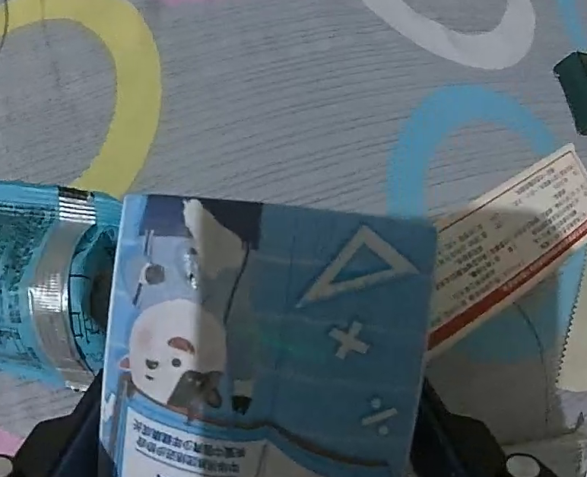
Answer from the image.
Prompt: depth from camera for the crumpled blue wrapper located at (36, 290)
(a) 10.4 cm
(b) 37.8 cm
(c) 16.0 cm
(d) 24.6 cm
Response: a

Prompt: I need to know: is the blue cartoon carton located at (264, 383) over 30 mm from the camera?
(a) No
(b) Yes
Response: b

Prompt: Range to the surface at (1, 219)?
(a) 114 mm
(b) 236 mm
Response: a

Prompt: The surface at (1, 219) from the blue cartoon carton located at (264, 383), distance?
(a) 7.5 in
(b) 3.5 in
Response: b

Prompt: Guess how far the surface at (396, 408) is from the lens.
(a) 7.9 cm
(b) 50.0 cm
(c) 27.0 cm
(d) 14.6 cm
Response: a

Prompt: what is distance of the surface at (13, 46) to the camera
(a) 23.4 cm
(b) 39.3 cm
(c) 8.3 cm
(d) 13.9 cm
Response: d

